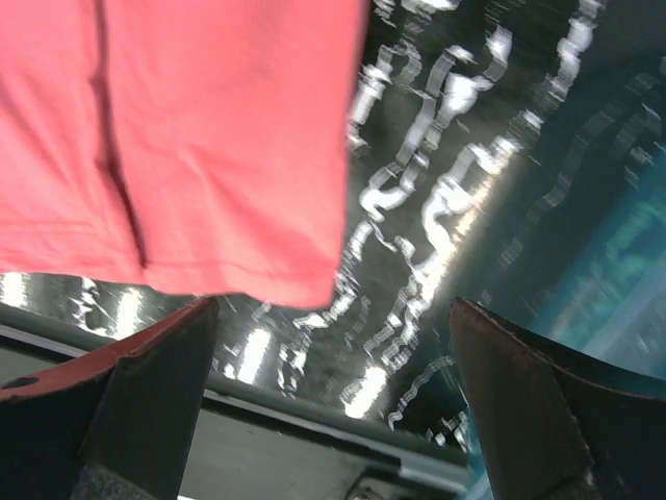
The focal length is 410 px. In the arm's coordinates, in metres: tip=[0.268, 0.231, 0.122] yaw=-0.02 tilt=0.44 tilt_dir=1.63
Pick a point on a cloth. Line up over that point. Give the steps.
Cloth: at (174, 158)
Where the gripper would land: (341, 209)
Gap right in the image ≈ -0.098 m
Gap up in the image ≈ 0.033 m
Image right, in the arm's axes = (cos(yaw), sin(yaw)) = (cos(-0.02), sin(-0.02)) = (1.000, -0.020)
Image up, in the arm's axes = (-sin(yaw), cos(yaw)) = (0.020, 1.000)
Move = gap right × image right + gap up × image up = -0.098 × (1.000, -0.020) + 0.033 × (0.020, 1.000) = (-0.097, 0.035) m
Target = tip + move = (0.268, 0.231) + (-0.097, 0.035) = (0.171, 0.266) m
Length of the move = √((-0.097)² + 0.035²) = 0.103 m
Already lined up (within 0.02 m)? 0.103 ≥ 0.02, so no
